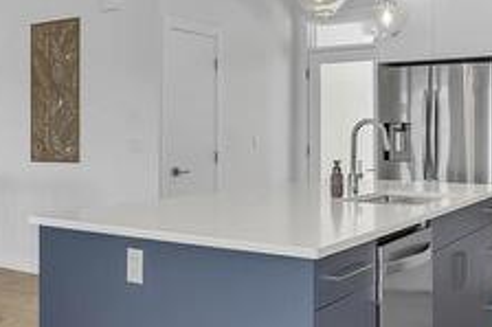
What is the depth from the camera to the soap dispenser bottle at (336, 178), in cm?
315.8
